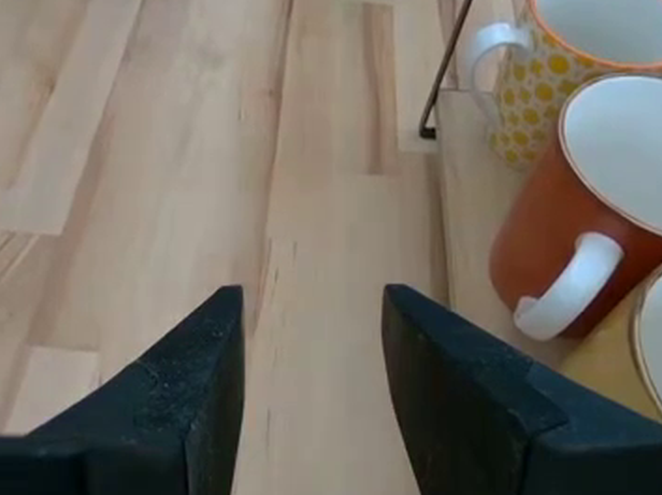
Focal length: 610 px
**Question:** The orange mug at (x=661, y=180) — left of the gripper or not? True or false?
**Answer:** False.

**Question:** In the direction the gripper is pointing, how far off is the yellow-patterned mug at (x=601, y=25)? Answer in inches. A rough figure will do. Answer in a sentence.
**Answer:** In the gripper's forward direction, the gap from the tips to the yellow-patterned mug at (x=601, y=25) measures 11 in.

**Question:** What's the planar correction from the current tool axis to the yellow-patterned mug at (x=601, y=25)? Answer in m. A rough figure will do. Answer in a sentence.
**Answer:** The alignment correction needed for the yellow-patterned mug at (x=601, y=25) in the tool frame is 0.19 m to the right and 0.03 m up.

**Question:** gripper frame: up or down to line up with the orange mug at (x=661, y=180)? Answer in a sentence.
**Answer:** For pointing at the orange mug at (x=661, y=180), the required vertical shift in gripper coordinates is down.

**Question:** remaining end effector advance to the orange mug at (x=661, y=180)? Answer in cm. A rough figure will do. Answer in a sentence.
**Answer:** The forward distance from the fingertips along the tool axis to the orange mug at (x=661, y=180) is 14 cm.

